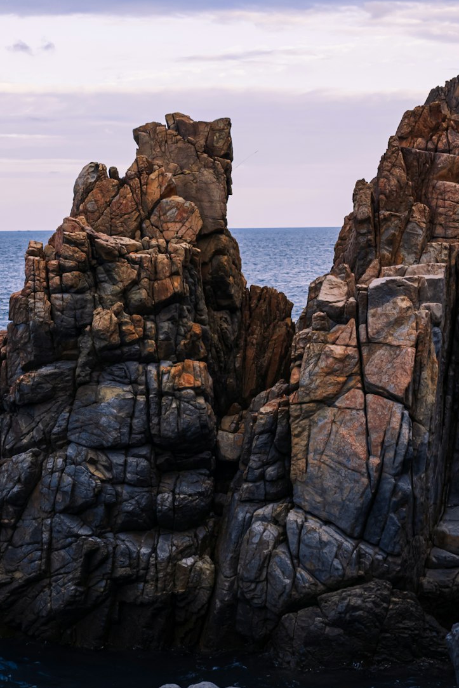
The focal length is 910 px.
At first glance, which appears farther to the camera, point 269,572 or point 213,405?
point 213,405

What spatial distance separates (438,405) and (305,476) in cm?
584

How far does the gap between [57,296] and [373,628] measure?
17074 mm

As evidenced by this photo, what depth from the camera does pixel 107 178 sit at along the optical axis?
132 ft

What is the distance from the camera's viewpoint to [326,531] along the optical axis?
1298 inches

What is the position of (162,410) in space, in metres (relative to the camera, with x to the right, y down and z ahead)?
(-2.59, 2.60, 35.39)

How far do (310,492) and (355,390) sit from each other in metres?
4.07

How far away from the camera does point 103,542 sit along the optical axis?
113ft

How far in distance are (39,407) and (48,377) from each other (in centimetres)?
125

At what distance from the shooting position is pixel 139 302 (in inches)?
1423

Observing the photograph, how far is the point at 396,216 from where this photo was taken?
131 feet

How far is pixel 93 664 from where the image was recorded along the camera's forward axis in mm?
33361

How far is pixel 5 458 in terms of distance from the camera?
36.2 meters

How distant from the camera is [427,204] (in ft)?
133

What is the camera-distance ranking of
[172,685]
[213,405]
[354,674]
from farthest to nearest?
[213,405] → [354,674] → [172,685]

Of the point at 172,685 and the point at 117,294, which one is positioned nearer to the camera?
the point at 172,685

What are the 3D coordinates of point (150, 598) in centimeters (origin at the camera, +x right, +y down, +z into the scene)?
(-295, 951, 3428)

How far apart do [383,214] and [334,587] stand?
1652cm

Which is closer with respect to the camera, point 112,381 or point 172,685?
point 172,685

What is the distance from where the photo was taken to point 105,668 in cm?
3307

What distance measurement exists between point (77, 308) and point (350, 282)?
10.8m

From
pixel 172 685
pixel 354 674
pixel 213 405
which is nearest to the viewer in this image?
pixel 172 685

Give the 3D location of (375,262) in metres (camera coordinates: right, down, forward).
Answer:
(6.32, -3.54, 39.65)
